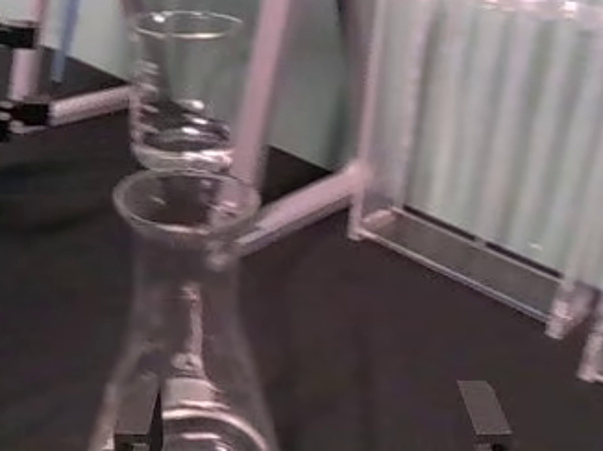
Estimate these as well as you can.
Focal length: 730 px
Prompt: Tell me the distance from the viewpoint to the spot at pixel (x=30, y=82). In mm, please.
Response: 613

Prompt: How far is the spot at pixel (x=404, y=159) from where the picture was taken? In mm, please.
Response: 503

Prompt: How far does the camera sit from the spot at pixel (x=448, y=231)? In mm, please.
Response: 518

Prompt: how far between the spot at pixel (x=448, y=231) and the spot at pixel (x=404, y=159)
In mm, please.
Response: 61

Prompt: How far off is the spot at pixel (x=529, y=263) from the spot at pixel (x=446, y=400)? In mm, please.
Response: 170

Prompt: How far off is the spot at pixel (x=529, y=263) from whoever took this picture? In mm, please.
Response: 512

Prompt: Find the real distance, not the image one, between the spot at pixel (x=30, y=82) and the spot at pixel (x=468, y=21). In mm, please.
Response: 372

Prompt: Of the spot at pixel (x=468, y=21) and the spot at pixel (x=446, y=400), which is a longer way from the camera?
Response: spot at pixel (x=468, y=21)

